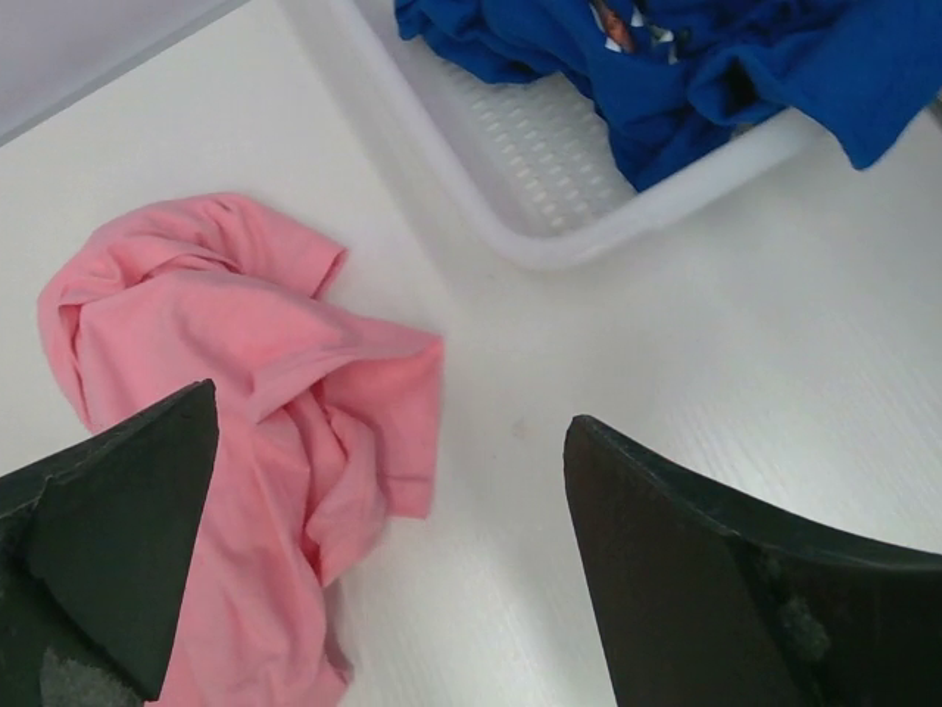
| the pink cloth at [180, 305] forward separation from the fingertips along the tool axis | 6.8 inches |
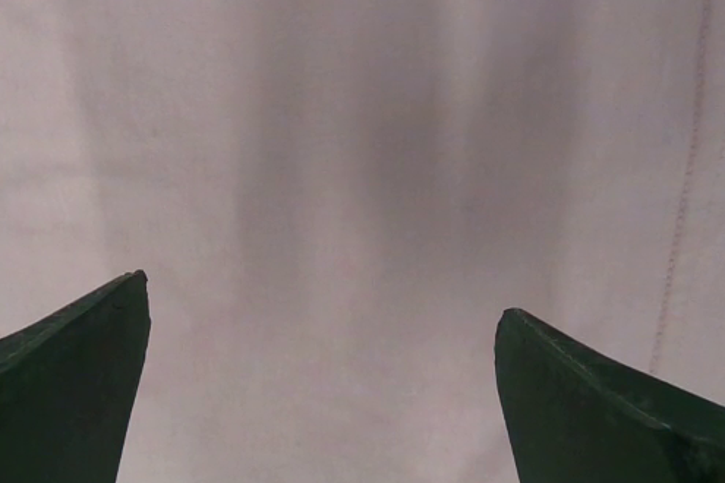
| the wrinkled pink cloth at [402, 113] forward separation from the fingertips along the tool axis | 2.6 inches |
